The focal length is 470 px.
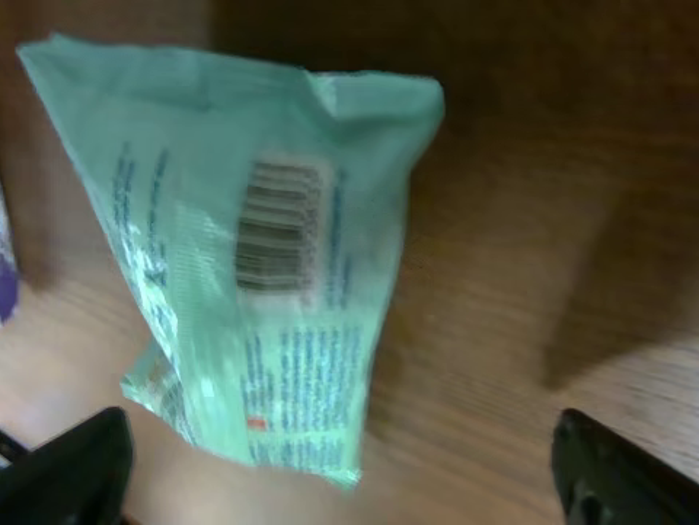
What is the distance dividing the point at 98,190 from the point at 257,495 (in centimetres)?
20.1

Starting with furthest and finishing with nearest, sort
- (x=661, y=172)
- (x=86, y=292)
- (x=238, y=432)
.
(x=86, y=292) → (x=238, y=432) → (x=661, y=172)

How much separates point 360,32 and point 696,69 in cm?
5.2

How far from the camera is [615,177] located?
3.02 inches

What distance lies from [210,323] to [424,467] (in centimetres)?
9.3

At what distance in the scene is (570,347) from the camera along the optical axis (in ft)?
0.32

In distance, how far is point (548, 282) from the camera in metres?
0.09

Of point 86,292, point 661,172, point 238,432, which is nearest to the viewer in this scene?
point 661,172

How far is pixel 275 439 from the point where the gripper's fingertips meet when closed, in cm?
2.0

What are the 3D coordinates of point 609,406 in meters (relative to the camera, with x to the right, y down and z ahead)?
(0.055, 0.030, 0.101)

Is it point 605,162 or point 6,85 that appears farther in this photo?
point 6,85

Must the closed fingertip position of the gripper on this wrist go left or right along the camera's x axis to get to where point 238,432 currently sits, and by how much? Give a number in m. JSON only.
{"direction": "left", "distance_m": 0.023}

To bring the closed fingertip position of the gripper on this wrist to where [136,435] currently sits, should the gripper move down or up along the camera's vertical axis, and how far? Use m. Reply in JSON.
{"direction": "down", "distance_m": 0.073}

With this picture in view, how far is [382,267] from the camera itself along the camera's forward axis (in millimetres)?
83

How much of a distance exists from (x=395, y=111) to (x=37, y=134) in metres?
0.15

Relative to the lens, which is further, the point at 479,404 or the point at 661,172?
the point at 479,404

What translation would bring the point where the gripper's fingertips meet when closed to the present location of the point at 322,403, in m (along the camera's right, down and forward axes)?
(-0.003, -0.005, 0.005)

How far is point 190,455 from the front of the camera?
25.5 centimetres

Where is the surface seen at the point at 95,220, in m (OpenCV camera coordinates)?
(-0.094, -0.015, 0.172)

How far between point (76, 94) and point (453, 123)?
0.222 feet

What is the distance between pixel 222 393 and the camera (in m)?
0.10

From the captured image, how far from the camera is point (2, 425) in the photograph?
0.55 meters

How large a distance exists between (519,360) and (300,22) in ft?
0.28

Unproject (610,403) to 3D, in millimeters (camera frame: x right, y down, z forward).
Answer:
(55, 29, 100)

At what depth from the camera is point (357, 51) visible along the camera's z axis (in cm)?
8.7

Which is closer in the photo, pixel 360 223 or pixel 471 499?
pixel 360 223

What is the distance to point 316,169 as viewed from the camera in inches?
2.91
